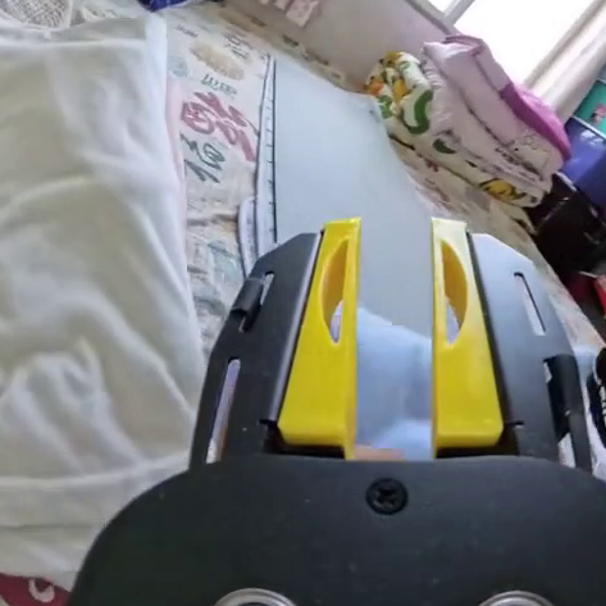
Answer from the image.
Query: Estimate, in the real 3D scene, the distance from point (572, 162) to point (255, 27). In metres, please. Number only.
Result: 1.943
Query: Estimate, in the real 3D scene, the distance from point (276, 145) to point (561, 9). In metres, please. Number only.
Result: 2.386
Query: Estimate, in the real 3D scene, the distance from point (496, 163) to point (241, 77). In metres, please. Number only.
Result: 1.111
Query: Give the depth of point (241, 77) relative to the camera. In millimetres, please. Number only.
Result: 883
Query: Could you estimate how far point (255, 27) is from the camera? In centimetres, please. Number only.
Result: 138.3
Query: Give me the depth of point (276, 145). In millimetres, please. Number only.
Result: 715
